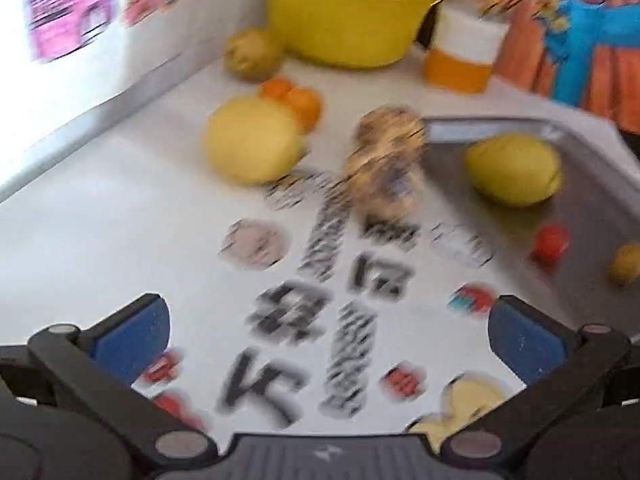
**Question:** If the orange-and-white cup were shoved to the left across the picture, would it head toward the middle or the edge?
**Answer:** the middle

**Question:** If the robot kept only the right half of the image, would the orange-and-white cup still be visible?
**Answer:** yes

